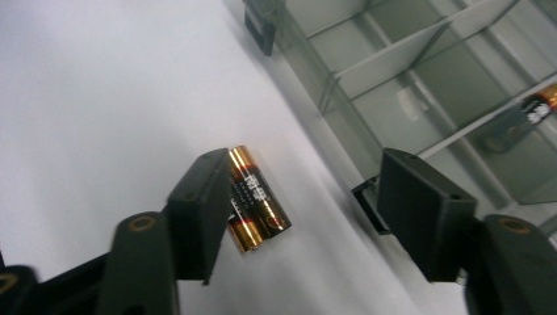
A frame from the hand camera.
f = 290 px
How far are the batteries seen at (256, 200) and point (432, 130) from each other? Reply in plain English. Straight-line distance, the batteries seen at (256, 200) to point (432, 130): 0.109 metres.
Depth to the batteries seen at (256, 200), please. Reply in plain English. Relative to the camera, the batteries seen at (256, 200) sits at a depth of 0.141 metres.
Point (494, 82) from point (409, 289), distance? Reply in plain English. Straight-line distance, point (494, 82) to point (409, 289): 0.106 metres.
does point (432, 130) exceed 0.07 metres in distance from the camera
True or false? true
